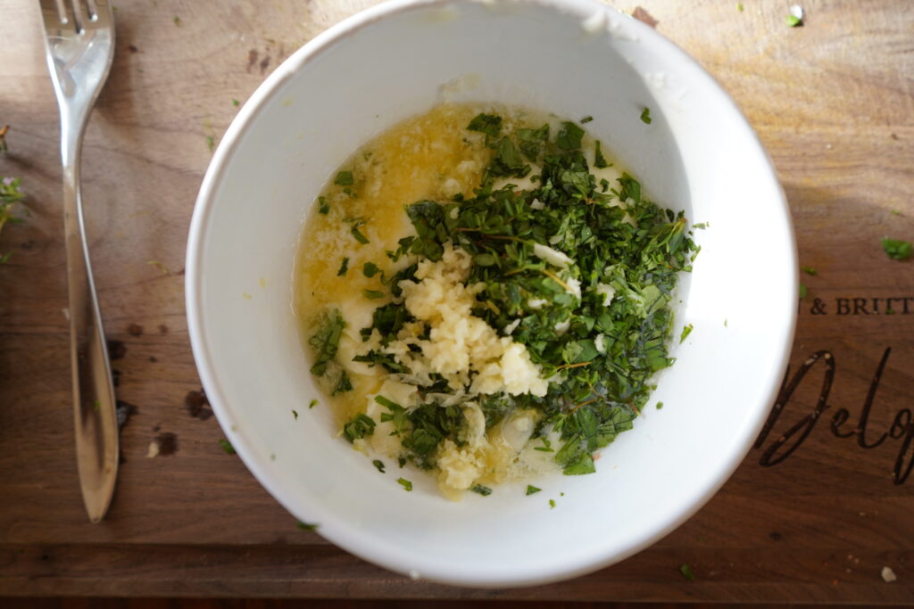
Q: How far is the fork handle @ (87, 346) from where the picture was taken?
A: 0.296 m
Q: What's the z-distance of the spot at (838, 460) from the camera?
A: 0.299 m
Q: How far is the spot at (735, 353) from where the picture was taken?
A: 0.262 m
Q: distance from camera to the spot at (75, 477)?
A: 0.305 m
Q: How far does the spot at (529, 523) lie from the point of view of this shot?
A: 0.272 m
Q: I need the actual distance from the fork handle @ (87, 346) to the spot at (75, 477), not the on-screen one.
A: 0.048 m
